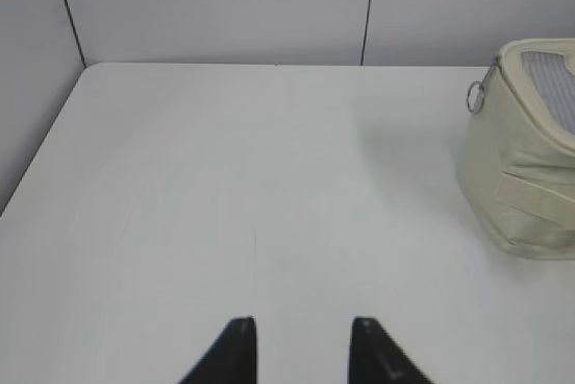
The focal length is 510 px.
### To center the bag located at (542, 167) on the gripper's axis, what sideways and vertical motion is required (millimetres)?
188 mm to the right and 32 mm down

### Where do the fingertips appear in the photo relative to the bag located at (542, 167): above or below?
below

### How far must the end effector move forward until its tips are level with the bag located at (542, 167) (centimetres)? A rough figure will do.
28 cm

